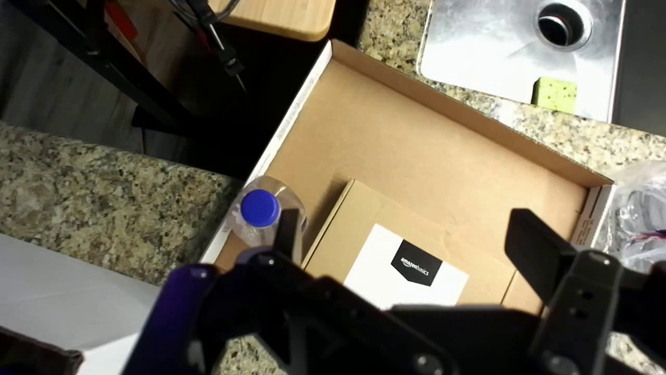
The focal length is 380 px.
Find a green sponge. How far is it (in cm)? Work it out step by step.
Position in the image: (559, 95)
Endpoints: (533, 90), (575, 99)
Size in the image = √((575 − 533)² + (99 − 90)²) = 43 px
Actual size ≈ 6.0 cm
Distance from the camera = focal length × actual size ÷ size in the image = 380 × 6.0 ÷ 43 = 53.0 cm
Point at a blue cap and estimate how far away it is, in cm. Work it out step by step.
Position in the image: (260, 208)
Endpoints: (240, 208), (280, 208)
Size in the image = 280 − 240 = 40 px
Actual size ≈ 3.1 cm
Distance from the camera = focal length × actual size ÷ size in the image = 380 × 3.1 ÷ 40 = 29.4 cm
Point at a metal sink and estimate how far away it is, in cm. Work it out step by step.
Position in the image: (484, 57)
Endpoints: (422, 40), (618, 61)
Size in the image = √((618 − 422)² + (61 − 40)²) = 197 px
Actual size ≈ 28.3 cm
Distance from the camera = focal length × actual size ÷ size in the image = 380 × 28.3 ÷ 197 = 54.6 cm
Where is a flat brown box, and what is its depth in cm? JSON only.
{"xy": [337, 240], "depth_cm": 45.3}
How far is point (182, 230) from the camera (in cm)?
47.5
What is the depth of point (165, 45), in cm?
141.8
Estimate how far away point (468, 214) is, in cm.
49.4
